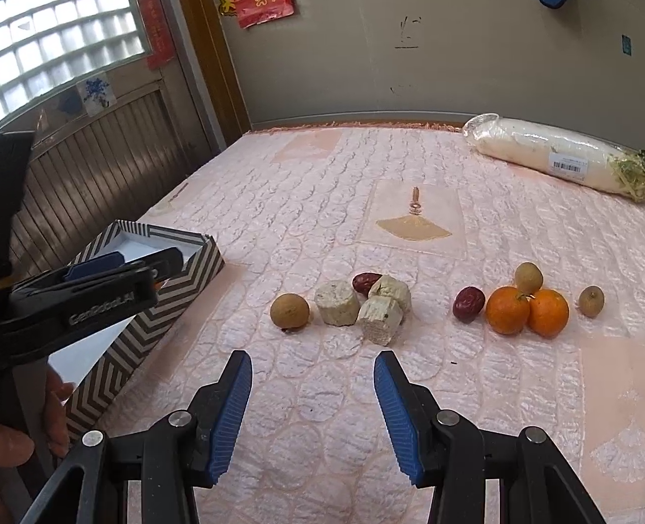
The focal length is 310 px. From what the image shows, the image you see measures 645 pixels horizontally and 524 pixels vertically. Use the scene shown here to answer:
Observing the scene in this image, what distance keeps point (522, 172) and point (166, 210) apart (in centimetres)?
53.6

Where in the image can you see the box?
(166, 296)

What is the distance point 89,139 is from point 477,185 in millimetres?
668

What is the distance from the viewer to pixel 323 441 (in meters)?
0.158

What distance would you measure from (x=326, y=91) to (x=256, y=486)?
79.0 cm

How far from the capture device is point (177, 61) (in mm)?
586

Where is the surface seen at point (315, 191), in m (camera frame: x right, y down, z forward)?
(-0.008, -0.091, 0.386)

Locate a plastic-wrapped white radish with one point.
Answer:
(565,157)

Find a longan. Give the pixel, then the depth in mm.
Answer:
[289, 310], 214 mm

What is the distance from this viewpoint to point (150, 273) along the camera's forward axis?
5.10 inches

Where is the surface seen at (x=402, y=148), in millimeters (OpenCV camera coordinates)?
(127, -180, 454)

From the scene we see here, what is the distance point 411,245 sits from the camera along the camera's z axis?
0.909 feet

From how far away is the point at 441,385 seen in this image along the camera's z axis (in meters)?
0.171

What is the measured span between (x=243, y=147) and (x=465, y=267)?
521mm

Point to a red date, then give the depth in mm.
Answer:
(366,282), 230 mm

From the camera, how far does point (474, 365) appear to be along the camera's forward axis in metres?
0.177

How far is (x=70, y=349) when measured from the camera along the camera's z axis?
0.241 m

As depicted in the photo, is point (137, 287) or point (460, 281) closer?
point (137, 287)

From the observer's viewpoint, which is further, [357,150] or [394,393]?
[357,150]

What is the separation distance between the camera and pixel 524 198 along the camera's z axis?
30.8 cm

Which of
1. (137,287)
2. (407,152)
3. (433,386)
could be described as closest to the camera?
(137,287)
